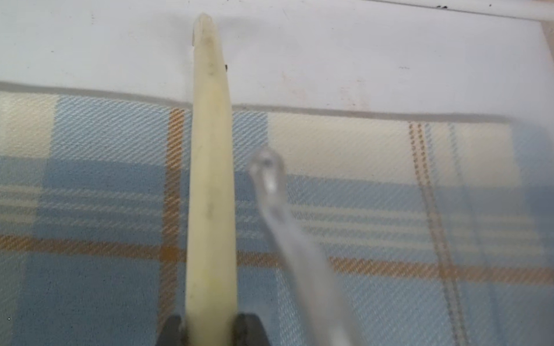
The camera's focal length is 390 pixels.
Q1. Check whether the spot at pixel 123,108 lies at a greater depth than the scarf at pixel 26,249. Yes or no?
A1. yes

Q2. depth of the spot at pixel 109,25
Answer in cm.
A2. around 26.9 cm

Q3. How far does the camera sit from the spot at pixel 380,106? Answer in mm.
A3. around 290 mm

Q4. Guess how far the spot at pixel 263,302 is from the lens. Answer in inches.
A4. around 8.5 in

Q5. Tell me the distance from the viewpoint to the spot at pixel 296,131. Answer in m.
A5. around 0.250 m

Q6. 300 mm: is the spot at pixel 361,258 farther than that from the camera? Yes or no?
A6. no

